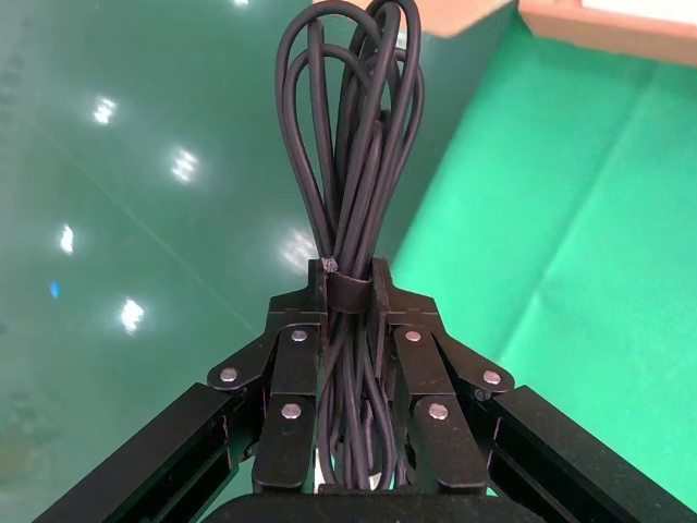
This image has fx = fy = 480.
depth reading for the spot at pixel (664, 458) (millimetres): 319
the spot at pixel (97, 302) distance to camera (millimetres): 700
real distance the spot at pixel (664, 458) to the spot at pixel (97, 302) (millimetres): 706
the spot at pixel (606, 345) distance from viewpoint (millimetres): 341
